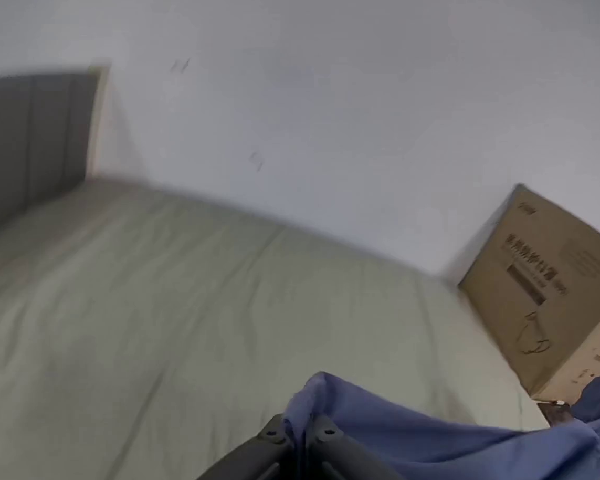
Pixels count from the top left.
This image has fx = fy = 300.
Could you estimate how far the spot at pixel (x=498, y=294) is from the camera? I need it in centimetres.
90.0cm.

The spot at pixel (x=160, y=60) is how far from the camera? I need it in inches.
31.1in.

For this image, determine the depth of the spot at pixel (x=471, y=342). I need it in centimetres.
73.6cm.

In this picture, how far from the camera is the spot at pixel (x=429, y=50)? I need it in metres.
0.780m.

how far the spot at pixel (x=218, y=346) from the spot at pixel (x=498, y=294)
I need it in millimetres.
958mm.

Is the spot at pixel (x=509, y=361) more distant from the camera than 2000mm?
Nope.

